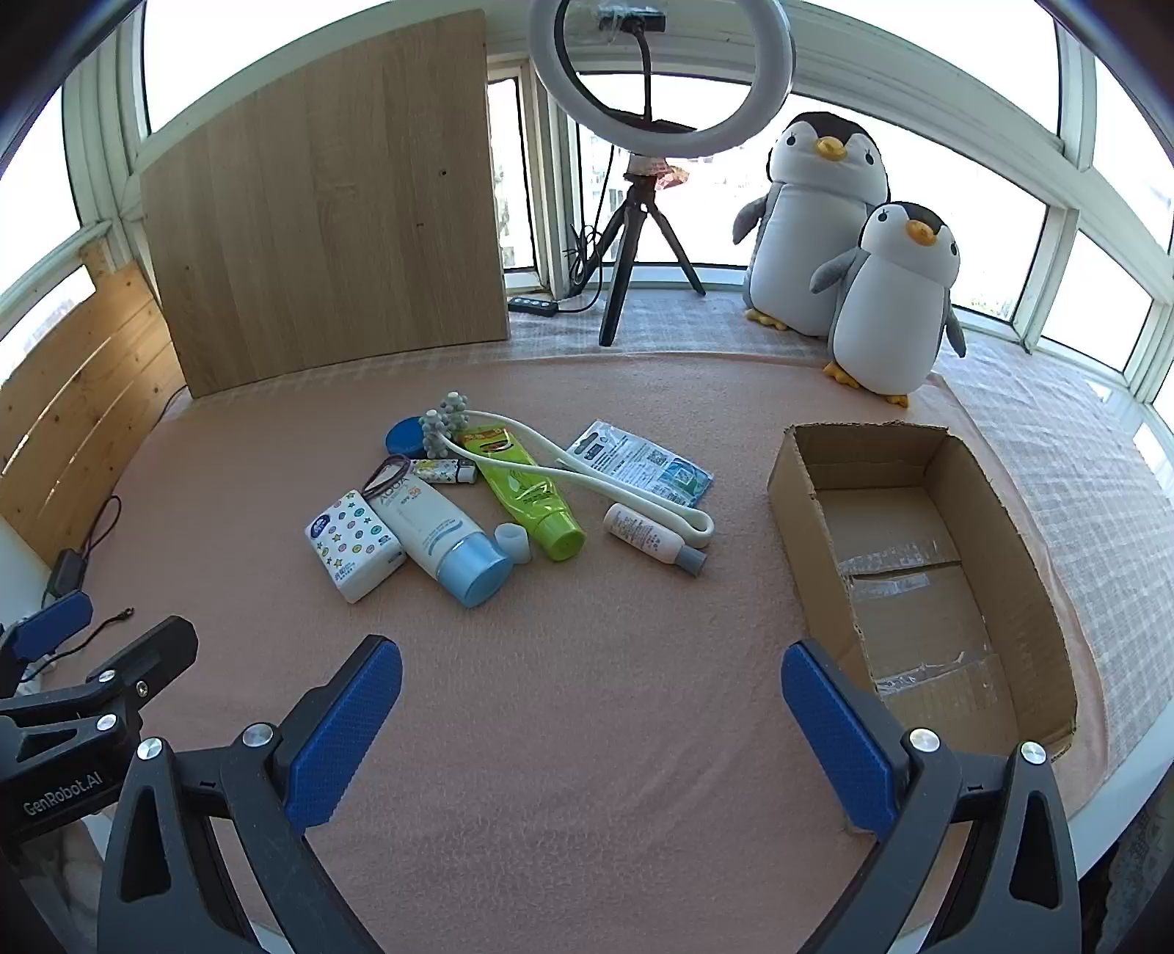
Input: Which way along the image's horizontal axis does the grey cap at (x=690, y=558) need to go to meet the small pale blue cap at (x=475, y=568)? Reply with left or right.
Options: right | left
Output: left
Input: Is the small pale blue cap at (x=475, y=568) wider than 9 centimetres in width?
Options: Yes | No
Output: No
Input: I need the green cap at (x=560, y=534) at the box at (x=348, y=534). Do I move it left or right in the picture?
Options: right | left
Output: left
